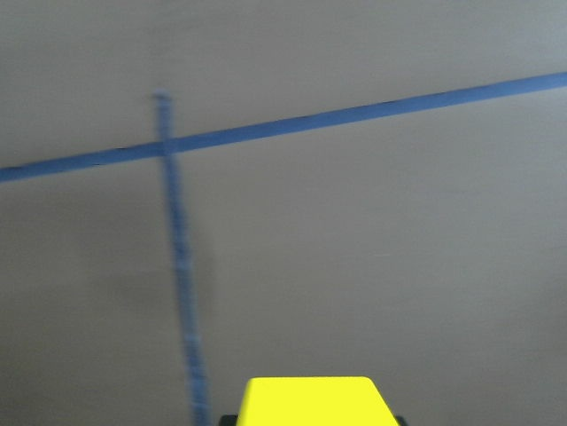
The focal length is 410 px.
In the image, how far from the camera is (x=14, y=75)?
261 mm

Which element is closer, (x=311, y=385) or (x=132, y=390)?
(x=311, y=385)

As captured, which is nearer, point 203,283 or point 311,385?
point 311,385

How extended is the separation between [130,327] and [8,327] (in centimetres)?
7.9

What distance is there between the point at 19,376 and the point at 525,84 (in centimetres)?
38.2

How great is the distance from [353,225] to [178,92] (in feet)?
0.47

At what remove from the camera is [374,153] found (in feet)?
0.88

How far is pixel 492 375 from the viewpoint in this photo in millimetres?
275

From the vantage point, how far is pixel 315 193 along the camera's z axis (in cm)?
26.9

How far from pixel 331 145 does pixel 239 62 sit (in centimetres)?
8.0

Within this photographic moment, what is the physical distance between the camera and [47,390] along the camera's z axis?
0.27 m

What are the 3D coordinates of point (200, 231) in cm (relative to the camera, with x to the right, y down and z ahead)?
(-5.4, 1.0, 26.7)

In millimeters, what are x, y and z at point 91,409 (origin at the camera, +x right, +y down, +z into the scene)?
(-125, 126, 267)

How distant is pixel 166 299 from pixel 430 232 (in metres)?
0.18

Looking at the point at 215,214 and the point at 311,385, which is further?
the point at 215,214

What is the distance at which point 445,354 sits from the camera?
0.27 metres

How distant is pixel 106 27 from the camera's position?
0.26 metres

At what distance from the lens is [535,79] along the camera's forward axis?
0.27 metres

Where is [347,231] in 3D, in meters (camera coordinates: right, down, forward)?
(0.042, 0.010, 0.270)

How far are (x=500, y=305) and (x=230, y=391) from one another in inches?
7.38

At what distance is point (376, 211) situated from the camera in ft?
0.89
